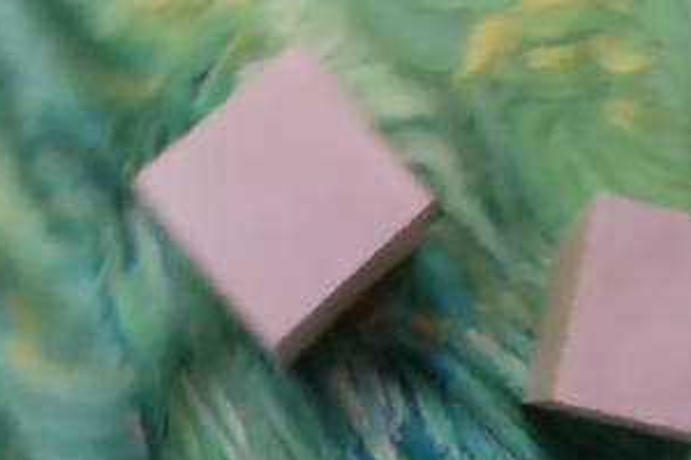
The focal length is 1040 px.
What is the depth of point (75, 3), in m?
0.34
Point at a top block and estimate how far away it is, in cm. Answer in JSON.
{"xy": [290, 204], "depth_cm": 27.7}
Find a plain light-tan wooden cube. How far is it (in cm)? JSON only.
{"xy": [671, 278], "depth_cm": 28.1}
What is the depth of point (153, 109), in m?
0.33
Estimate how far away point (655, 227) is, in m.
0.28
